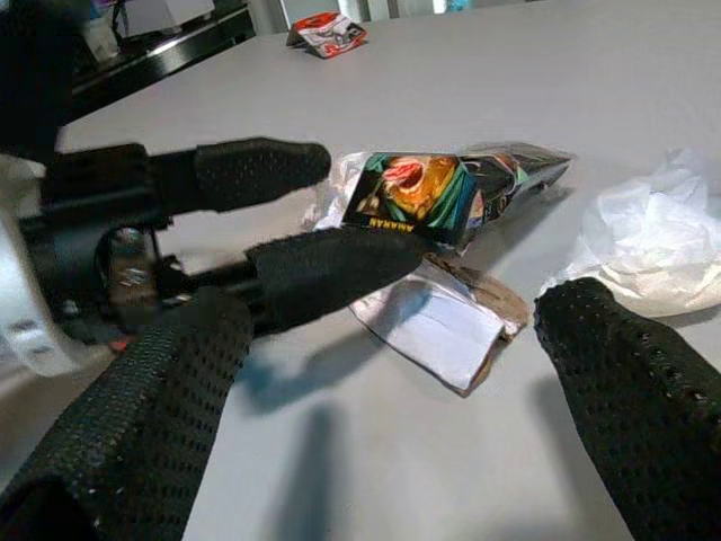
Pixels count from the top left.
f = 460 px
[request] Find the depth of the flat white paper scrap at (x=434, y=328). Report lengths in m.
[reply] Around 0.152 m.
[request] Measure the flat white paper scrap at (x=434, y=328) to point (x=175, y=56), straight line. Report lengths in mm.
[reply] Approximately 1171 mm.
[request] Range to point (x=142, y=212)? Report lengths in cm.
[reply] That's 13.1 cm.
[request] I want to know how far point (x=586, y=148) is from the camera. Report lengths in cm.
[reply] Roughly 23.5 cm.
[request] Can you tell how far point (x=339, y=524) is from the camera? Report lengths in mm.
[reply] Somewhere near 121 mm.
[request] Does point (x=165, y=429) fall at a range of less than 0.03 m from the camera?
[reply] No.
